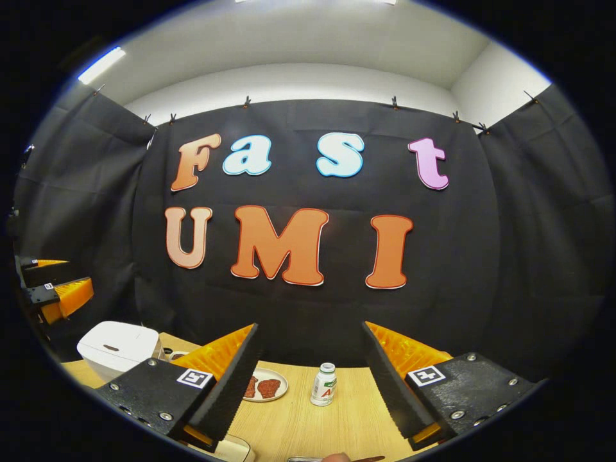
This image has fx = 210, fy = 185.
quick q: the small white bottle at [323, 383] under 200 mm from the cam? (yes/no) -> No.
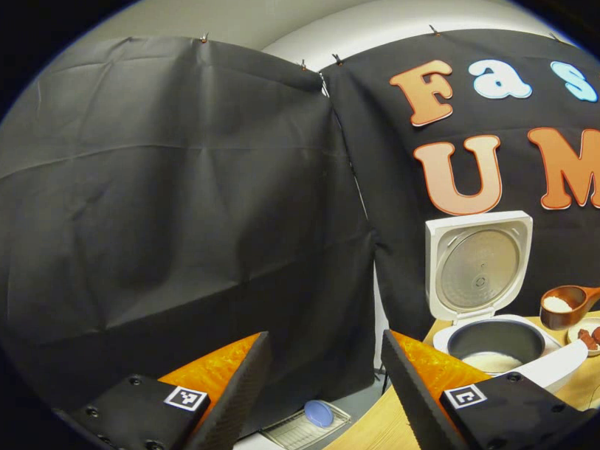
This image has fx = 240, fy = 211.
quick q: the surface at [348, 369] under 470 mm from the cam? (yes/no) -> No.
